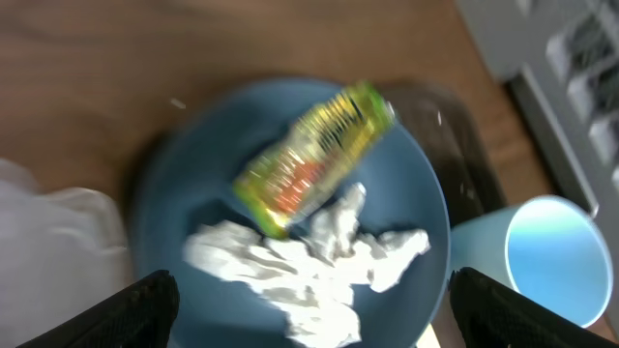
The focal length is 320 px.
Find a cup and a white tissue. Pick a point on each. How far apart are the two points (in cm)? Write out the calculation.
Cup: at (534, 245), depth: about 22.6 cm
White tissue: at (302, 274), depth: about 20.8 cm
Offset in the image plane: about 16.8 cm
Depth offset = 22.6 - 20.8 = 1.8 cm
Straight-line distance = sqrt(offset in the image plane^2 + depth offset^2) = sqrt(16.8^2 + 1.8^2) = 16.9 cm
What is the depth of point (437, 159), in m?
0.286
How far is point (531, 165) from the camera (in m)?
0.308
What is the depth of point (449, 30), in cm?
33.1
